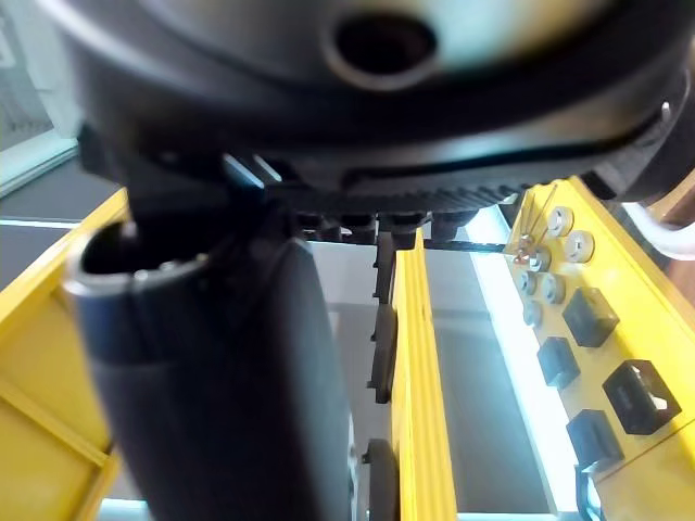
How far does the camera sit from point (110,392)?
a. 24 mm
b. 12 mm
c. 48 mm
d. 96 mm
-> c. 48 mm
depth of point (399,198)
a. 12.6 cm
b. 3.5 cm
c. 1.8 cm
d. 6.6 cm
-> d. 6.6 cm
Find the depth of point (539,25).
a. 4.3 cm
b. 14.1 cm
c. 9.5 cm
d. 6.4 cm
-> a. 4.3 cm
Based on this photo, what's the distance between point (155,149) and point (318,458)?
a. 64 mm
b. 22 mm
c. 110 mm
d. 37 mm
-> a. 64 mm
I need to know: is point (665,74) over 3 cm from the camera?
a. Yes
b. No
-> a. Yes
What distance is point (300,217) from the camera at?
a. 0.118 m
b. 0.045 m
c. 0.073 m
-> a. 0.118 m
